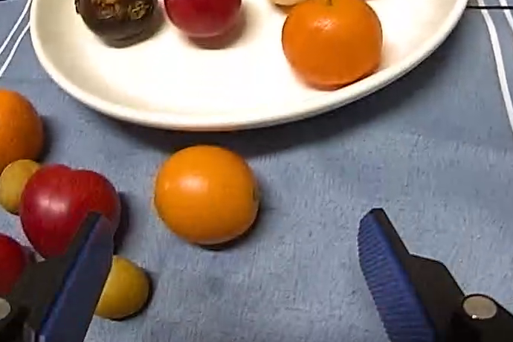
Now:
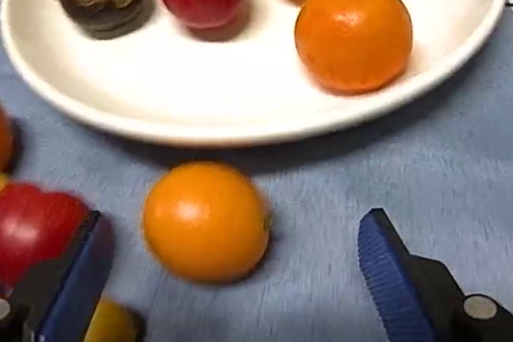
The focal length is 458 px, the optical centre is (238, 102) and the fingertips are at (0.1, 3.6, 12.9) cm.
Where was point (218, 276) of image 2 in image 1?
[216, 239]
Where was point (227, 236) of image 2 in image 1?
[222, 205]
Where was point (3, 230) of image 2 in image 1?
[37, 206]
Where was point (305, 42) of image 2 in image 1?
[290, 46]
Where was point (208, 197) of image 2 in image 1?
[207, 174]
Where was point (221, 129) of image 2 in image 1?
[219, 117]
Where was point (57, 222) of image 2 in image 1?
[83, 196]
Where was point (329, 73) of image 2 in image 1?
[310, 71]
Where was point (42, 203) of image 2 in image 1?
[70, 181]
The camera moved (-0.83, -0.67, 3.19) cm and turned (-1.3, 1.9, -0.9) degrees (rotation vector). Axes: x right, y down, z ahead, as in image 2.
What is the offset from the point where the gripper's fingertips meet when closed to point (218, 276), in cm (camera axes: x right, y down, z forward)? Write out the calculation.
In image 1: (216, 239)
Lens distortion: too large to triangulate
Estimated depth: about 13.0 cm
Right of the camera: about -0.6 cm
Down from the camera: about 5.2 cm
From the fingertips = (right, down, depth) - fingertips = (-0.6, 5.2, 13.0) - (0.1, 3.6, 12.9) = (-0.7, 1.6, 0.1) cm
Would the fingertips close on that exact spot? maybe
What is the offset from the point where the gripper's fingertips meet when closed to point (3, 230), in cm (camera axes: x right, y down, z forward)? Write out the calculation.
In image 1: (37, 206)
Lens distortion: too large to triangulate
Estimated depth: about 12.9 cm
Right of the camera: about -7.6 cm
Down from the camera: about 4.1 cm
From the fingertips = (right, down, depth) - fingertips = (-7.6, 4.1, 12.9) - (0.1, 3.6, 12.9) = (-7.7, 0.5, 0.0) cm
Would the fingertips close on that exact spot? no
